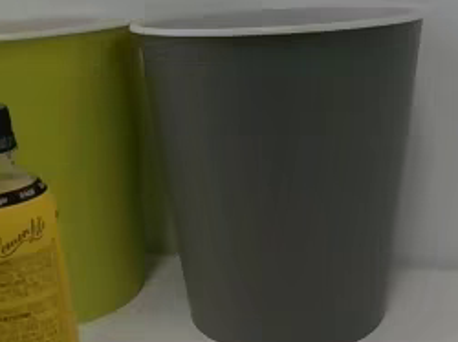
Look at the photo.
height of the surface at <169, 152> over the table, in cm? approximately 14.4cm
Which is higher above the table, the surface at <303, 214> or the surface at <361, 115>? the surface at <361, 115>
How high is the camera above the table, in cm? approximately 26.8cm
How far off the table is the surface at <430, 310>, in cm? approximately 0.0cm
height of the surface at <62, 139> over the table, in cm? approximately 15.3cm
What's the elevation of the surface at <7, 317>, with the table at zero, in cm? approximately 10.6cm
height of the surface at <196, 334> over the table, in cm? approximately 0.0cm
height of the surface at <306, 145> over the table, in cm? approximately 15.6cm
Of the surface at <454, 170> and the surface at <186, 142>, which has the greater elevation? the surface at <186, 142>
